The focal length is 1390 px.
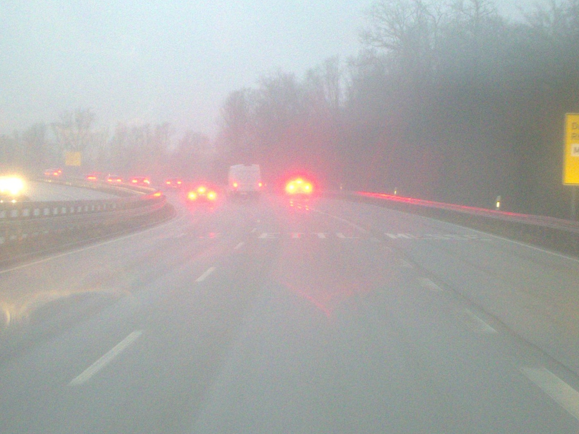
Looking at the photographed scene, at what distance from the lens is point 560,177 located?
43.5m

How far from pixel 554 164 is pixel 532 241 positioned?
2.51 meters

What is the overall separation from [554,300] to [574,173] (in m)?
4.02

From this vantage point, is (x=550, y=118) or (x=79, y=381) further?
(x=550, y=118)

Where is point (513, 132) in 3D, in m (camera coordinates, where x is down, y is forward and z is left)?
(-2.65, 43.72, -7.09)

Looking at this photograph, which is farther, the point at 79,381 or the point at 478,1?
the point at 478,1

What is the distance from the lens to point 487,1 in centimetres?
4336

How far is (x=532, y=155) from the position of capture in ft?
143

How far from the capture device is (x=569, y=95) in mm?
43338

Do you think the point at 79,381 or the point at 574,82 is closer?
the point at 79,381

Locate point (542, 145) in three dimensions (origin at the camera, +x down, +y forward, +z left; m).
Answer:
(-2.22, 43.53, -7.96)

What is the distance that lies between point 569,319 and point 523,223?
10.9 ft

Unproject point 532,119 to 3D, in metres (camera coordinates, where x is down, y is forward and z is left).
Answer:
(-3.06, 43.52, -7.64)

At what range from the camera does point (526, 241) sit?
43.7 metres

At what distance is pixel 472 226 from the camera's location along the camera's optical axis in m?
43.9

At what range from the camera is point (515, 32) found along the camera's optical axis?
43395mm

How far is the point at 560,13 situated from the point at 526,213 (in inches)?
248

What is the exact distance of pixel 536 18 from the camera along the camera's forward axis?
43.3 meters

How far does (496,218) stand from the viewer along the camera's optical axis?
4382 centimetres

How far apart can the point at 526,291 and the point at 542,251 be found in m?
1.35

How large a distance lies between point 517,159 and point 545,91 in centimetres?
231
